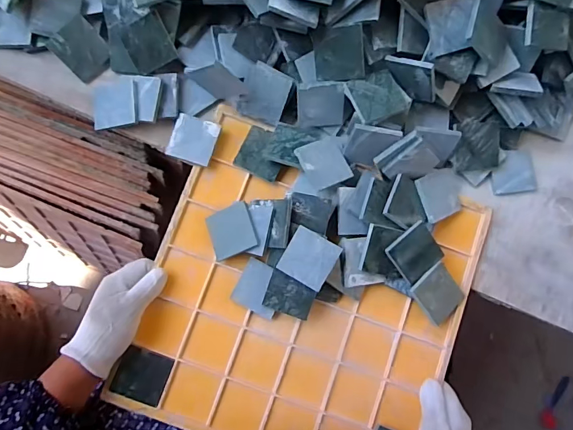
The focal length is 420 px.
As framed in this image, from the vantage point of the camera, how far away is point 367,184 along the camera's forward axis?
0.44 metres

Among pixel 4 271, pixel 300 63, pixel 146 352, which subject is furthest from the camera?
pixel 4 271

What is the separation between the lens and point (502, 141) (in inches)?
19.18

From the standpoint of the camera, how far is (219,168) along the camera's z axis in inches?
18.14

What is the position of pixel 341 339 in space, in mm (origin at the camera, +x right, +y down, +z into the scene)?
(57, 131, 433)

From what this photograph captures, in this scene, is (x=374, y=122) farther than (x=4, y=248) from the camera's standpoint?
No

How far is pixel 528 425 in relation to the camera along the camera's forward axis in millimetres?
922

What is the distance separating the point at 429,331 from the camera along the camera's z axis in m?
0.44

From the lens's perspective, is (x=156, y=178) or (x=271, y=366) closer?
(x=271, y=366)

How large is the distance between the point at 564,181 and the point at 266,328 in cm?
38.4

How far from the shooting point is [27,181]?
579 mm

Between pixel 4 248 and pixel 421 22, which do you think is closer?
pixel 421 22

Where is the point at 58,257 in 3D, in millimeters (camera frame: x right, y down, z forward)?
(-488, 92, 870)

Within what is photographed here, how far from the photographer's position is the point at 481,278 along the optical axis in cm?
46.2

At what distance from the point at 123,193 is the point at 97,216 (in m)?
0.05

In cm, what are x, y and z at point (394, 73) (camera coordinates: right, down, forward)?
(11.1, -14.4, 44.3)

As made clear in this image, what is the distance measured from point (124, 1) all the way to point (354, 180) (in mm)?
306

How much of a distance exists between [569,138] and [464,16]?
8.19 inches

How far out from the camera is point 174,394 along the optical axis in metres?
0.41

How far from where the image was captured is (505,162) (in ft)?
1.60

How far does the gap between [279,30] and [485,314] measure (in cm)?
82.3

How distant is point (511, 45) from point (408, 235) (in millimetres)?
225

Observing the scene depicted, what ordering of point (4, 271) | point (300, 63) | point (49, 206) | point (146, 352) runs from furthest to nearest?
1. point (4, 271)
2. point (49, 206)
3. point (300, 63)
4. point (146, 352)
